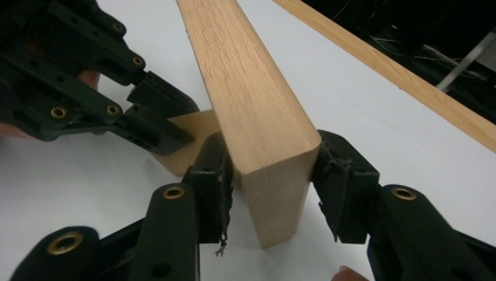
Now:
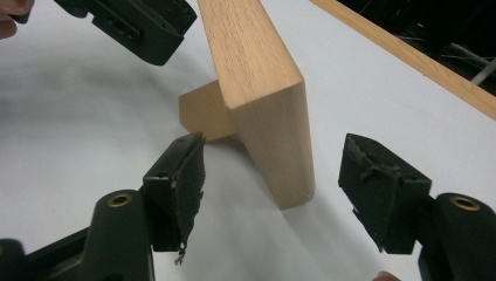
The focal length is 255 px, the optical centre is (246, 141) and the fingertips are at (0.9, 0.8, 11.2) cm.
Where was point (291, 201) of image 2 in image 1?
[275, 241]
